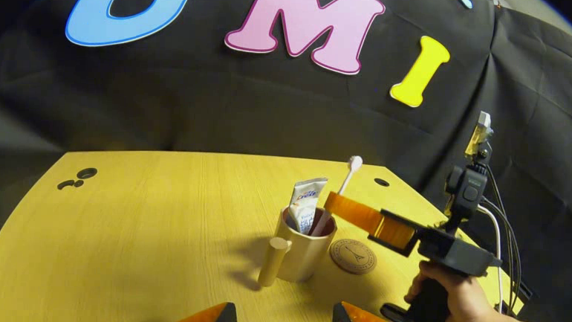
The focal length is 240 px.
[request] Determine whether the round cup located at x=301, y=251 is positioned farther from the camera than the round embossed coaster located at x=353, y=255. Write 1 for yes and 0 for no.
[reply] 0
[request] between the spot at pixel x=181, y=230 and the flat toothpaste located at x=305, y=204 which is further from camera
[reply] spot at pixel x=181, y=230
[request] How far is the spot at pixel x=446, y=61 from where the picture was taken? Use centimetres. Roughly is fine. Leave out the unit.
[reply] 63
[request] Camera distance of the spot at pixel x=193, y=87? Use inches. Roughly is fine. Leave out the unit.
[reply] 20
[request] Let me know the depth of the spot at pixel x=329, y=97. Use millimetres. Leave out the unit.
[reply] 630
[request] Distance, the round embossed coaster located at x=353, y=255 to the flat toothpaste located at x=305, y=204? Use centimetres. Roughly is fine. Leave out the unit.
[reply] 18
